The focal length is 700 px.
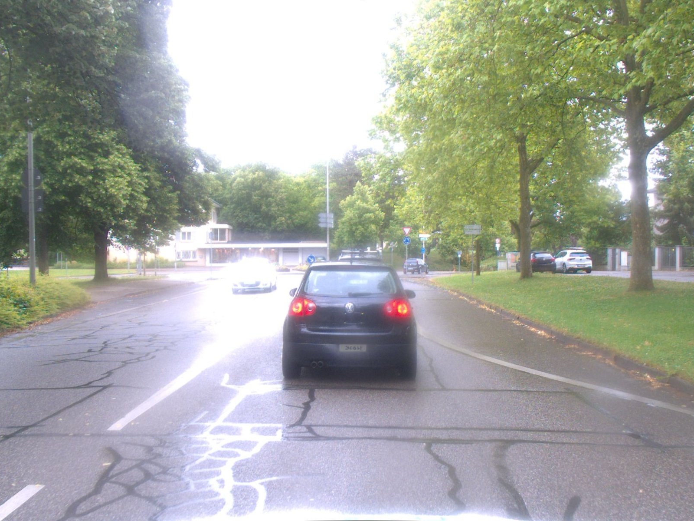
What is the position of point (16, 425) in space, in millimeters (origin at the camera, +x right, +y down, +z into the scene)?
(-3063, 1460, 6567)

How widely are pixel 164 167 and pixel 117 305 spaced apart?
65.5 ft

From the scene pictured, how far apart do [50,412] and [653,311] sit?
13408 mm

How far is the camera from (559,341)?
14.1 metres

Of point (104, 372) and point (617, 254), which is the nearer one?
point (104, 372)

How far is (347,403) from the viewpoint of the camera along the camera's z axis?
7812 millimetres

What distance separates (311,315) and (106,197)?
27.2 meters

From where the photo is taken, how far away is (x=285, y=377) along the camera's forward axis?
353 inches

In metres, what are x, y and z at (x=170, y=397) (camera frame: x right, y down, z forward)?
(-1.96, 1.44, 7.82)

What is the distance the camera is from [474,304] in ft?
83.6

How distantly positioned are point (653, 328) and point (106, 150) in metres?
28.3

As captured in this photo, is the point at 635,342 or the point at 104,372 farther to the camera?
the point at 635,342

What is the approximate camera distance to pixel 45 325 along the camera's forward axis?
1815cm

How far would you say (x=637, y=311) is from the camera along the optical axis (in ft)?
53.3

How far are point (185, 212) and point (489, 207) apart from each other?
19.8 m

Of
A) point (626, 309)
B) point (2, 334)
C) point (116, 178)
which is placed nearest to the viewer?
point (2, 334)

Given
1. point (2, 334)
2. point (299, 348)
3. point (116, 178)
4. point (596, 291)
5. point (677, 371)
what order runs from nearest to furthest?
1. point (299, 348)
2. point (677, 371)
3. point (2, 334)
4. point (596, 291)
5. point (116, 178)

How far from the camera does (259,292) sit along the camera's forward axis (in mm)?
31570

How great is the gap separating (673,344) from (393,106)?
16.6 meters

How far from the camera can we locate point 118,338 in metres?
14.2

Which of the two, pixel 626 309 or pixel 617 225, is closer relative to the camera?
pixel 626 309

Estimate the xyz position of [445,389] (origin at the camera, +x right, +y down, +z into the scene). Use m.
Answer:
(1.17, 1.47, 8.35)

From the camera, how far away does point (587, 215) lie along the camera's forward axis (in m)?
58.5
